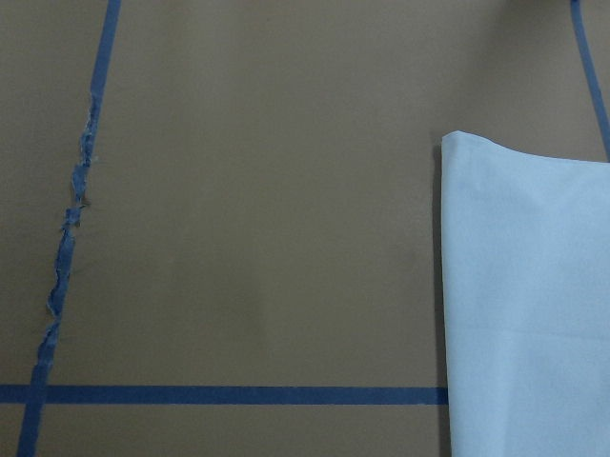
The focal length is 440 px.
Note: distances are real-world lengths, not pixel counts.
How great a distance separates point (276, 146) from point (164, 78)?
3.86 inches

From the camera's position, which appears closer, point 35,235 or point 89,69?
point 35,235

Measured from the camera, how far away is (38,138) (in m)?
0.299

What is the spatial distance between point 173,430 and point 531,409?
8.43 inches

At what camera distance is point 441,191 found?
0.317 metres

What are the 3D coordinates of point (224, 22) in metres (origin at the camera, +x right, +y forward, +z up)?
(-0.064, 0.350, 0.165)

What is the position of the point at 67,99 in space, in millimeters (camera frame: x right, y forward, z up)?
(-168, 311, 93)

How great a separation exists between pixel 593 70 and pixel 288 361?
0.356 metres

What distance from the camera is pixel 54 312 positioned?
0.263m

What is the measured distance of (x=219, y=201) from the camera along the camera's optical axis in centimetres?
29.9

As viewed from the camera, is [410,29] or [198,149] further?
[410,29]

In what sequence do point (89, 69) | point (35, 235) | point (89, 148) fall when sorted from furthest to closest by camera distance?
point (89, 69)
point (89, 148)
point (35, 235)

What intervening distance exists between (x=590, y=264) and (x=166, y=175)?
30.3cm

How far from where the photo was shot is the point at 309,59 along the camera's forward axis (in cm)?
34.8

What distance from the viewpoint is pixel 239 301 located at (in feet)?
0.911

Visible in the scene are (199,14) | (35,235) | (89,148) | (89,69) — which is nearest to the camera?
(35,235)

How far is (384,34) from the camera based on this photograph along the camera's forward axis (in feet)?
1.201

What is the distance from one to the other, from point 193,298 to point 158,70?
0.173 m

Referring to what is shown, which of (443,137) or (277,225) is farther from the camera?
(443,137)

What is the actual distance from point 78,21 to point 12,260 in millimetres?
189

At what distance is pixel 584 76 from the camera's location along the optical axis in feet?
1.237

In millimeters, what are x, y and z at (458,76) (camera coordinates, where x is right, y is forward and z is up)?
(125, 361, 126)

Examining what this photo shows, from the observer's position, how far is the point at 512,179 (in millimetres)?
331
